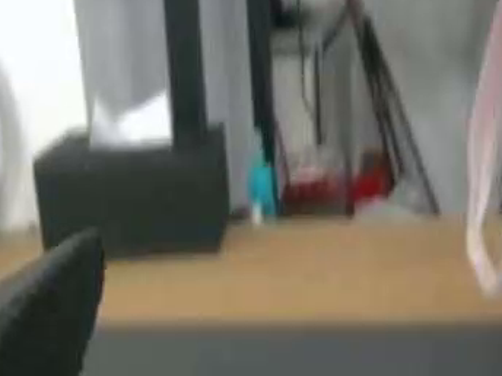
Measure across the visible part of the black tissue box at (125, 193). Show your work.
Real size ≈ 21.1 cm
Opposite edges: (37, 196), (228, 190)
Size in pixels = √((228 - 37)² + (196 - 190)²) = 191 px
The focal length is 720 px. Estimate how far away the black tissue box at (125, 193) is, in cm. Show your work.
Distance from the camera = focal length × real size / size in pixels = 720 × 21.1 / 191 = 79.5 cm
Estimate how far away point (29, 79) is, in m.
0.89
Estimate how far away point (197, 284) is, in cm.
75.2
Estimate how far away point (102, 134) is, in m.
0.83
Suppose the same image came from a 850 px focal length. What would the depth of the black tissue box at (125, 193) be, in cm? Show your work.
Distance from the camera = focal length × real size / size in pixels = 850 × 21.1 / 191 = 93.9 cm
